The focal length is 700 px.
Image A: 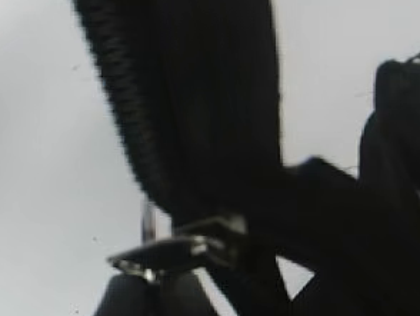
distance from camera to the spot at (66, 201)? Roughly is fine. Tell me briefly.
The depth is 0.33 metres.
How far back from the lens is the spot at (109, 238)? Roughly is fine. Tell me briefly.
It's about 0.32 metres away.
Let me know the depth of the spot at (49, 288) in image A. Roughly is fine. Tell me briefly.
Close to 0.32 metres.
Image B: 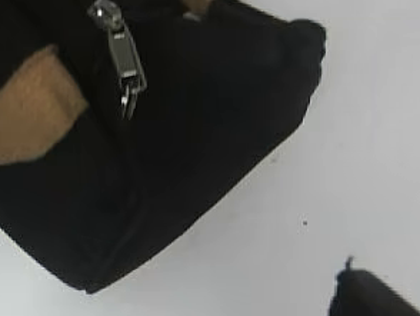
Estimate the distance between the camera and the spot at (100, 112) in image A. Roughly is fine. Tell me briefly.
Around 0.35 metres.
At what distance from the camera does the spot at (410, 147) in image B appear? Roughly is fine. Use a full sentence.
The spot at (410, 147) in image B sits about 0.41 metres away.
